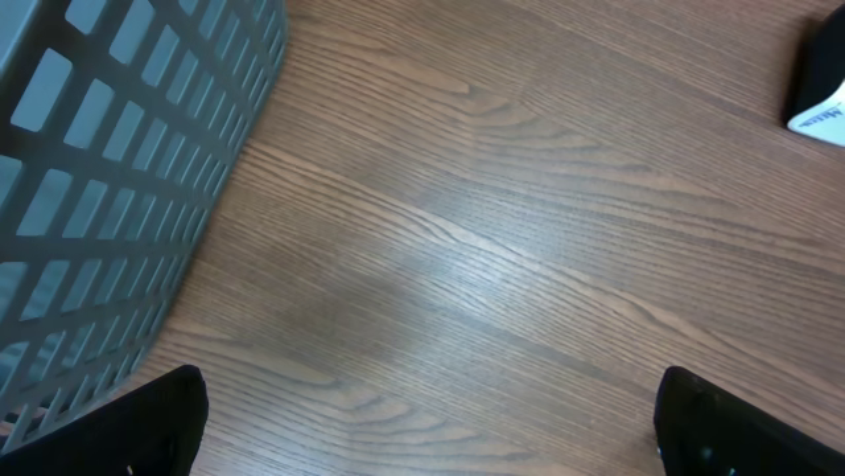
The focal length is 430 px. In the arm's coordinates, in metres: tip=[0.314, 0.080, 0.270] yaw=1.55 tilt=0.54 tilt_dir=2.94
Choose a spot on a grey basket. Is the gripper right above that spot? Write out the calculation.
Grey basket: pixel (139, 77)
Spot straight below the gripper: (390, 302)
Error right in the picture ≈ -0.111 m
Error up in the picture ≈ 0.107 m
Picture right, in the arm's axes = (cos(yaw), sin(yaw)) = (cos(1.55), sin(1.55)) = (0.021, 1.000)
Picture up, in the arm's axes = (-sin(yaw), cos(yaw)) = (-1.000, 0.021)
Move = error right × picture right + error up × picture up = -0.111 × (0.021, 1.000) + 0.107 × (-1.000, 0.021) = (-0.109, -0.109) m
Target = tip + move = (0.314, 0.080) + (-0.109, -0.109) = (0.205, -0.029) m
Length of the move = √((-0.109)² + (-0.109)²) = 0.154 m
Lined up (within 0.02 m)? 0.154 ≥ 0.02, so no
